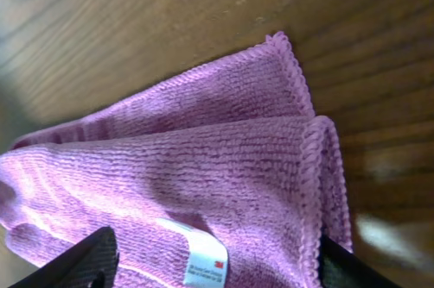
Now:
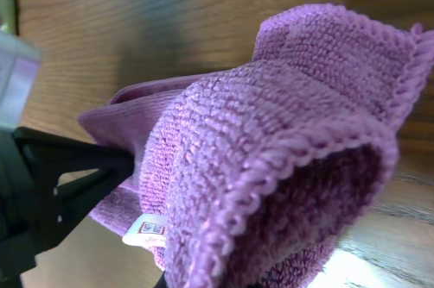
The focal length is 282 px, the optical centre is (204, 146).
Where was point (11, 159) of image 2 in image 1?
out of view
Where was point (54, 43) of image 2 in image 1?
out of view
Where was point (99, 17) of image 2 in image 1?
out of view
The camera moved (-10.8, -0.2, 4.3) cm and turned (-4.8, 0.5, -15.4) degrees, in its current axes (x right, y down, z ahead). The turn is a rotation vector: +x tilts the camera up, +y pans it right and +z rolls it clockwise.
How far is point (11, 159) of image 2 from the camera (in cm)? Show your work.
Match in image 1: out of view, so can't triangulate
Depth by eye ≈ 14.8 cm
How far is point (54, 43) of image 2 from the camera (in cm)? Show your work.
Match in image 1: out of view, so can't triangulate
Depth by eye ≈ 30.4 cm
